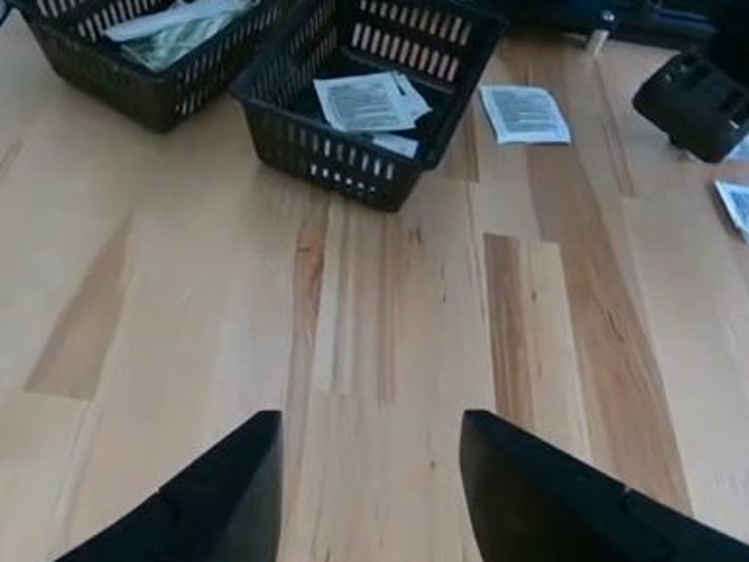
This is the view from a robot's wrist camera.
- Tell me whether the small packet @ column 523, row 109 is above or below the gripper axis in the wrist view, and how far.
- 4 cm up.
